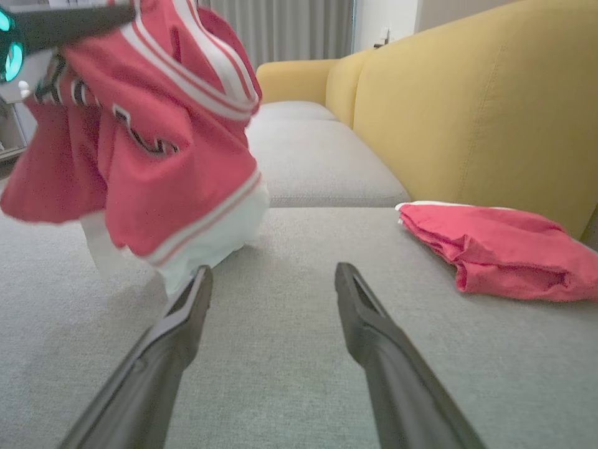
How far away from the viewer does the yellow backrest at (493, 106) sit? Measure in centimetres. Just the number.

56.1

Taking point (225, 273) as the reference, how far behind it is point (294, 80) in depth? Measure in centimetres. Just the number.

238.8

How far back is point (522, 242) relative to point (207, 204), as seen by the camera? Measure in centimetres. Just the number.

6.9

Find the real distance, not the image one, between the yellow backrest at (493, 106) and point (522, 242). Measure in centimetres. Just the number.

36.3

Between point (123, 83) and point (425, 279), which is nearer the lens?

point (123, 83)

